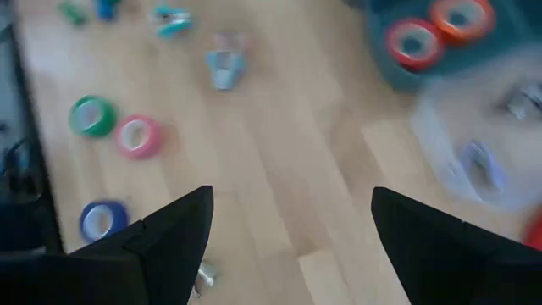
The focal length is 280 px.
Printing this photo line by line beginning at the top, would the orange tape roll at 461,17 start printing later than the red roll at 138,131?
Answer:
no
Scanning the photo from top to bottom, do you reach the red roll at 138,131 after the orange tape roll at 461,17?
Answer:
yes
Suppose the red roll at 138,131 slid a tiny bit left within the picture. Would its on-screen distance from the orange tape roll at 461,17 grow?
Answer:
yes
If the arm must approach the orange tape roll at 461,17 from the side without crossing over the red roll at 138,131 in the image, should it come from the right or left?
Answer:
right
